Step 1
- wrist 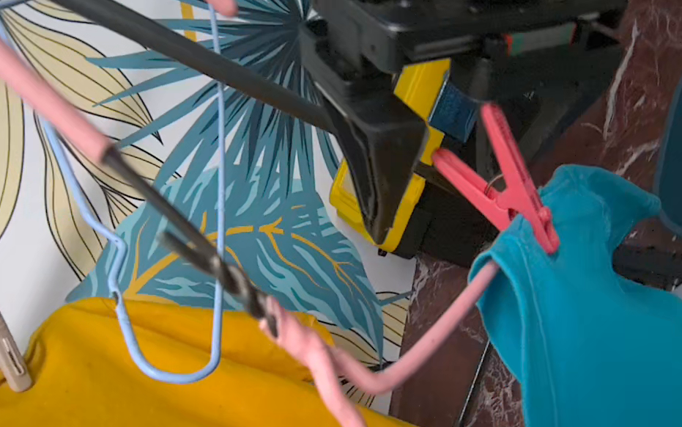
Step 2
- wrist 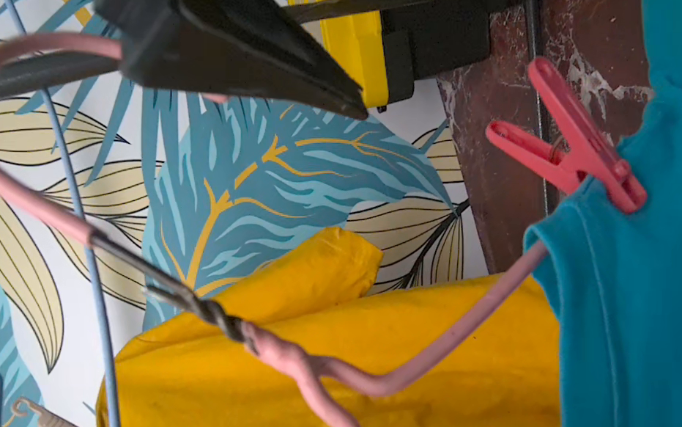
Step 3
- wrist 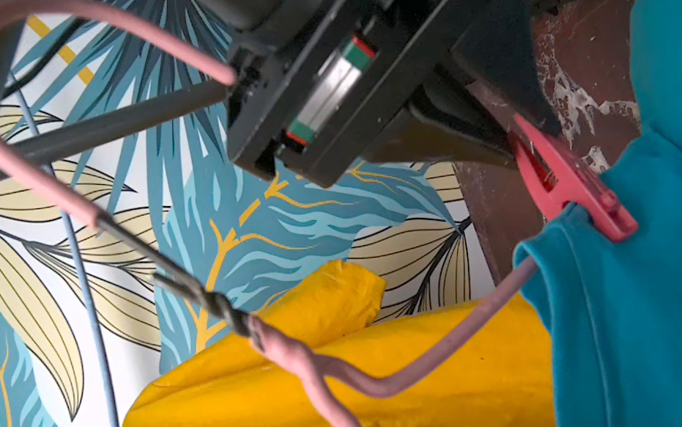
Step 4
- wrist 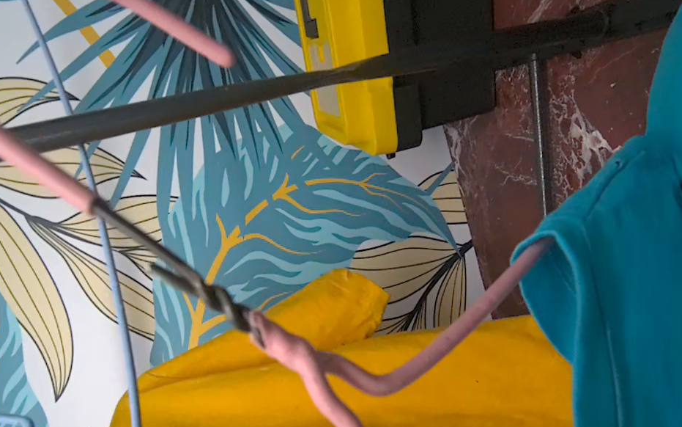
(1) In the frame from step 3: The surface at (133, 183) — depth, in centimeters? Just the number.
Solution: 65.9
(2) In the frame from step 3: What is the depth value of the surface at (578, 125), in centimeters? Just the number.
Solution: 43.5
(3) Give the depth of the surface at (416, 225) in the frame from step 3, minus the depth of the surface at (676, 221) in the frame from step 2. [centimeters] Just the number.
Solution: 55.2
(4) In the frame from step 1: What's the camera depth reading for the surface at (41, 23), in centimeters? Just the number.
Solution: 65.2
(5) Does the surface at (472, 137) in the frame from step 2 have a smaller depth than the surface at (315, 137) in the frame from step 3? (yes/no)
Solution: no
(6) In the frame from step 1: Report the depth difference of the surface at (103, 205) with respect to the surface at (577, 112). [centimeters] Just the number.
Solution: 43.3
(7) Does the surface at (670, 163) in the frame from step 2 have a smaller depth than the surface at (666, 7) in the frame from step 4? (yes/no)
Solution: yes
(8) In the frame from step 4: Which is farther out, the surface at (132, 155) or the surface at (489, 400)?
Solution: surface at (132, 155)
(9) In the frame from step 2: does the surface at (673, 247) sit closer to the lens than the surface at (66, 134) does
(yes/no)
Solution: yes
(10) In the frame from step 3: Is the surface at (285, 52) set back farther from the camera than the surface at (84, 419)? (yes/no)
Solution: no
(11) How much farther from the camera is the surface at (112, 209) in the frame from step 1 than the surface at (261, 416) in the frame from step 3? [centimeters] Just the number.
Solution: 22.9
